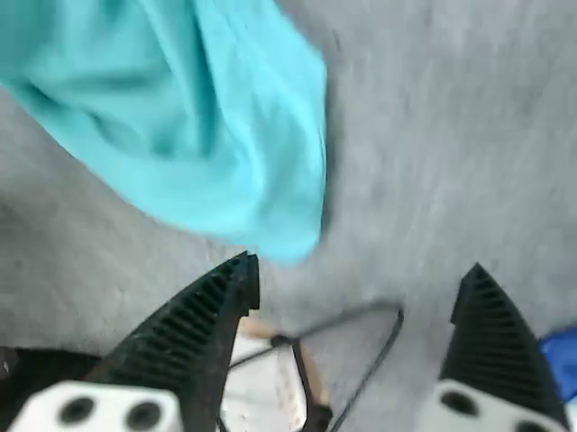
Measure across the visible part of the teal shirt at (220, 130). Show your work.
Real span ≈ 14.5 cm
Endpoints: (46, 130), (325, 130)
Span in the image = 325 - 46 = 279 px
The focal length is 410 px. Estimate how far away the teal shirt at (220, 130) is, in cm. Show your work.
Depth = focal length * real span / span in the image = 410 * 14.5 / 279 = 21.3 cm
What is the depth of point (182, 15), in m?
0.191
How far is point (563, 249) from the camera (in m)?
0.231
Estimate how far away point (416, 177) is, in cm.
21.8
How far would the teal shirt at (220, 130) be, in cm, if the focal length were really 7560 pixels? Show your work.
Depth = focal length * real span / span in the image = 7560 * 14.5 / 279 = 392.9 cm
